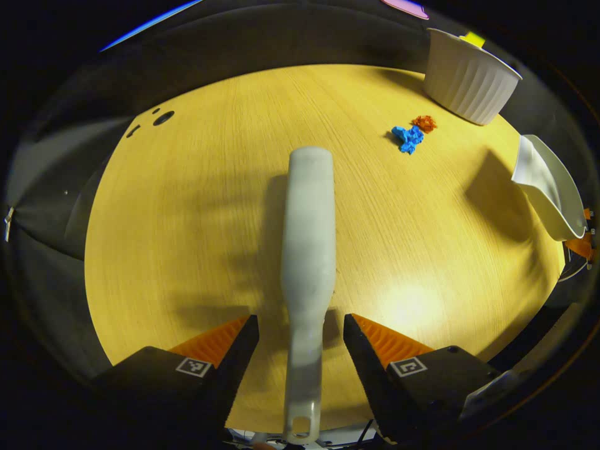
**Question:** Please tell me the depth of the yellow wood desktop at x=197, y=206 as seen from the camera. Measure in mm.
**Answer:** about 198mm

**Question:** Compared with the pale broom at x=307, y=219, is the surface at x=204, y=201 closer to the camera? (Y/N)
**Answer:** N

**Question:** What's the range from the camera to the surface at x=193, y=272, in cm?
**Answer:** about 17.7cm

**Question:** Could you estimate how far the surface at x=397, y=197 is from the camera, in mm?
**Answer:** about 191mm

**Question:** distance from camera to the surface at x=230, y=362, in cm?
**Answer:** about 7.3cm

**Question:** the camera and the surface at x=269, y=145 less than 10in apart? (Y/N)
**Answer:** Y

